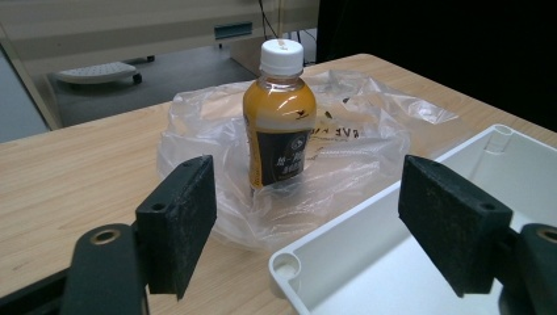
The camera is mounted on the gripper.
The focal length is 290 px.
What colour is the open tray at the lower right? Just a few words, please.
Plain white

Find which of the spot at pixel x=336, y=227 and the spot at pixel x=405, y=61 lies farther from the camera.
That would be the spot at pixel x=405, y=61.

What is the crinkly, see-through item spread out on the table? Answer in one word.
Bag

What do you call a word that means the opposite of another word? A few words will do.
An antonym

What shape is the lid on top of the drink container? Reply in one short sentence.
The lid is a short, round cylinder.

